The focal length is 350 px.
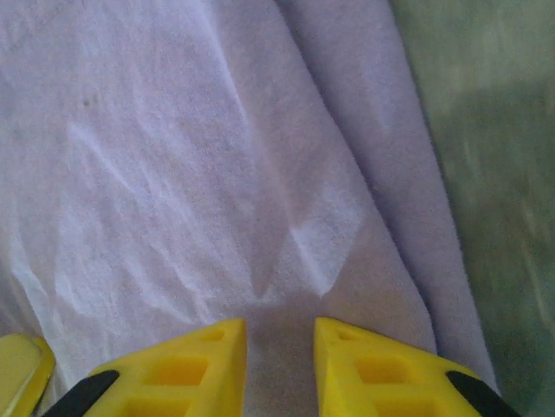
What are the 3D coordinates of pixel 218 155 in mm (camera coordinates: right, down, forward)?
(-18, -16, 104)

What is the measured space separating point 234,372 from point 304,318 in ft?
0.10

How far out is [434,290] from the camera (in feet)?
0.26

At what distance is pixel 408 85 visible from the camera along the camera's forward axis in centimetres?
7.5

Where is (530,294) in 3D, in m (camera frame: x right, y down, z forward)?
(0.052, 0.018, 0.069)

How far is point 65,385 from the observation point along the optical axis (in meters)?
0.15

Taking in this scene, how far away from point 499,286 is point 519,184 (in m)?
0.02

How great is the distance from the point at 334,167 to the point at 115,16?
0.09 m

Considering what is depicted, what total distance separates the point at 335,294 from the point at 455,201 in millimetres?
37

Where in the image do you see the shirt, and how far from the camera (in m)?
(173, 155), 0.111 m

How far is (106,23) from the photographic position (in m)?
0.12

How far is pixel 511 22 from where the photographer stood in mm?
64

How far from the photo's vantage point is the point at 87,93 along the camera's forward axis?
0.403 ft

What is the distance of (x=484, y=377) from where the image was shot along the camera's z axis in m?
0.07

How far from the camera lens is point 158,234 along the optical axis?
0.12 m

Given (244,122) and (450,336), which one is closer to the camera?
(450,336)

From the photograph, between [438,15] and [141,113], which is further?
[141,113]
